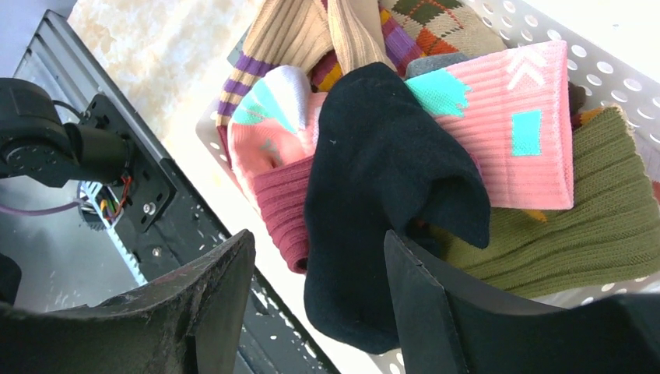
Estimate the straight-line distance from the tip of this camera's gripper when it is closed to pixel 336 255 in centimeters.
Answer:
4.6

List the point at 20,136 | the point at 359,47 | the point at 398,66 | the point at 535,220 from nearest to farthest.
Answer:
the point at 535,220 → the point at 359,47 → the point at 398,66 → the point at 20,136

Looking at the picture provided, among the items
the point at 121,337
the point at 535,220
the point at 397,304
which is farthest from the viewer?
the point at 535,220

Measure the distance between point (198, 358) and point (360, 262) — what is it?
4.74 inches

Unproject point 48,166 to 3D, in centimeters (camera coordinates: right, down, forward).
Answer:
(-26.8, -2.2, 31.7)

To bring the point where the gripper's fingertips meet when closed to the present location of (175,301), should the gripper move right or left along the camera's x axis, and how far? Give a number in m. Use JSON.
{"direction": "left", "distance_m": 0.030}

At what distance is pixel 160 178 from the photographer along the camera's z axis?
15.02 inches

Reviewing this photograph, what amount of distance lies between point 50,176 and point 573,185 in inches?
16.86

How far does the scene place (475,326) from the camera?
6.2 cm

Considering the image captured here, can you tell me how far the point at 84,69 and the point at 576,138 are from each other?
1.895ft

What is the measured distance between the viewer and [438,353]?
82mm

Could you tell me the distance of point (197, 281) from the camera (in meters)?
0.09

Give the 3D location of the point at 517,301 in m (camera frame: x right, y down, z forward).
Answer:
(0.040, 0.024, 0.071)

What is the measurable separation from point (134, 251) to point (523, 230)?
402mm

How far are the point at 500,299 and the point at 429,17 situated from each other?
0.21 m

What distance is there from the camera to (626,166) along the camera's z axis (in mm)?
152

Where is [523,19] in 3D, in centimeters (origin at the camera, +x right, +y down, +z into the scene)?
(10.9, -9.5, 18.7)

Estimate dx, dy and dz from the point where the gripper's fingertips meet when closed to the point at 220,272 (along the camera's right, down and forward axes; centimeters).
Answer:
(-2.9, 0.4, -4.8)

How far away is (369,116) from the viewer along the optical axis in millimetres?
187

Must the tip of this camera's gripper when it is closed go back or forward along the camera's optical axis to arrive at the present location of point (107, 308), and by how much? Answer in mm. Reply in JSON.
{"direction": "back", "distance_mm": 85}

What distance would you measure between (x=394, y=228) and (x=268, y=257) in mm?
173

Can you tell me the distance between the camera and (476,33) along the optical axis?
21.5 centimetres

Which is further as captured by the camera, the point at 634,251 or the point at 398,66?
the point at 398,66

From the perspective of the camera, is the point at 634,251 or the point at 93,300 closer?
the point at 634,251

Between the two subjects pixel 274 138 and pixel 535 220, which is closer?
pixel 535 220

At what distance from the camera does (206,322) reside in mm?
89

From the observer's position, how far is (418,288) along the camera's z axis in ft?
0.32
